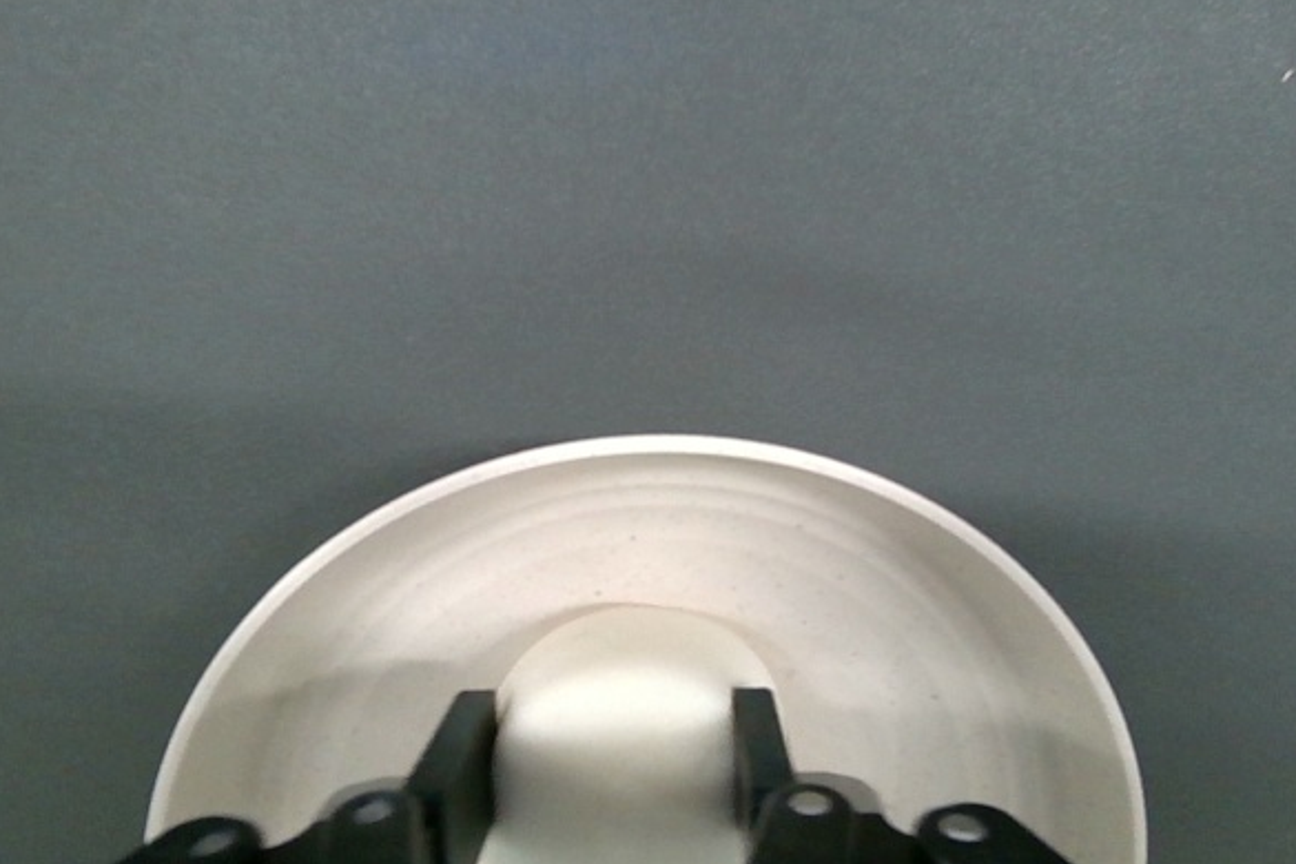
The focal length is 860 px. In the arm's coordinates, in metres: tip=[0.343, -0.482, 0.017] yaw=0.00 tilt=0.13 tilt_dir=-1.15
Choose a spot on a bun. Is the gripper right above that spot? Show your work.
Bun: pixel (612, 716)
Going straight down, the gripper lands at: (617, 772)
Gap right in the image ≈ 0.000 m
Gap up in the image ≈ 0.020 m
Image right, in the arm's axes = (cos(yaw), sin(yaw)) = (cos(0.00), sin(0.00)) = (1.000, 0.000)
Image up, in the arm's axes = (-sin(yaw), cos(yaw)) = (0.000, 1.000)
Move = gap right × image right + gap up × image up = 0.000 × (1.000, 0.000) + 0.020 × (0.000, 1.000) = (0.000, 0.020) m
New position = tip + move = (0.343, -0.482) + (0.000, 0.020) = (0.343, -0.462) m
Length of the move = √(0.000² + 0.020²) = 0.02000 m
Lined up (within 0.02 m)? 0.02000 ≥ 0.02, so no
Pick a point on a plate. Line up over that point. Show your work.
Plate: pixel (931, 594)
Going straight down, the gripper lands at: (617, 772)
Gap right in the image ≈ 0.063 m
Gap up in the image ≈ 0.029 m
Image right, in the arm's axes = (cos(yaw), sin(yaw)) = (cos(0.00), sin(0.00)) = (1.000, 0.000)
Image up, in the arm's axes = (-sin(yaw), cos(yaw)) = (0.000, 1.000)
Move = gap right × image right + gap up × image up = 0.063 × (1.000, 0.000) + 0.029 × (0.000, 1.000) = (0.063, 0.029) m
New position = tip + move = (0.343, -0.482) + (0.063, 0.029) = (0.406, -0.453) m
Length of the move = √(0.063² + 0.029²) = 0.069 m
Lined up already (within 0.02 m)? 0.069 ≥ 0.02, so no
